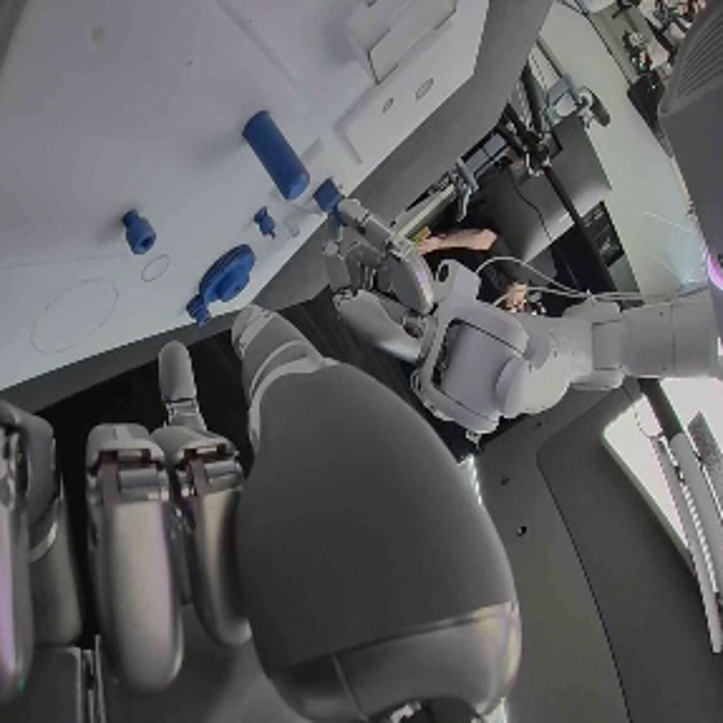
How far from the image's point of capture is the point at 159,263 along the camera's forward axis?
193 mm

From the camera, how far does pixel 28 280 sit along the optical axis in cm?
10.4

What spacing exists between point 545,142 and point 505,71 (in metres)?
0.505

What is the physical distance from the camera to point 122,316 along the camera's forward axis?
0.663 ft

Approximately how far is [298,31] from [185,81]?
0.068 metres

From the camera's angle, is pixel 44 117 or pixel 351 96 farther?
pixel 351 96

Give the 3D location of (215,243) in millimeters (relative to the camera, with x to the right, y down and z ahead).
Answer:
(-108, -75, 235)

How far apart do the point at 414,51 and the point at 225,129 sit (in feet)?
0.540

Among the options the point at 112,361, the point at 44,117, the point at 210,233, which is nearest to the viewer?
the point at 44,117

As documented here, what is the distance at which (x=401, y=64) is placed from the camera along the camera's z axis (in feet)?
0.727

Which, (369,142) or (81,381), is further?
(369,142)

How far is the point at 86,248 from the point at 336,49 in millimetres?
158

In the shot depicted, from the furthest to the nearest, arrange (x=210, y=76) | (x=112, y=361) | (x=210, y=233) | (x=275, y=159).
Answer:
(x=112, y=361) → (x=210, y=233) → (x=275, y=159) → (x=210, y=76)

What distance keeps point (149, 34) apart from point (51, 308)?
0.135m

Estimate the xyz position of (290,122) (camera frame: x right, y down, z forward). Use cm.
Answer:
(-3.5, -11.1, 17.5)

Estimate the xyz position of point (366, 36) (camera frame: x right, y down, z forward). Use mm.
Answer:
(11, -137, 152)

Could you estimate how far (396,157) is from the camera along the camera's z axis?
0.439m

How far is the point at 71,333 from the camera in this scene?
16.2 cm

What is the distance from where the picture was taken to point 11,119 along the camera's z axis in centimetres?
4.9

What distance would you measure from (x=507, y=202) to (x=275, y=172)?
1.800m

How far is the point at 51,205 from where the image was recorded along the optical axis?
0.081m

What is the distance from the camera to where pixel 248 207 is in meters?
0.230

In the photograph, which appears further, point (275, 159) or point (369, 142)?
point (369, 142)
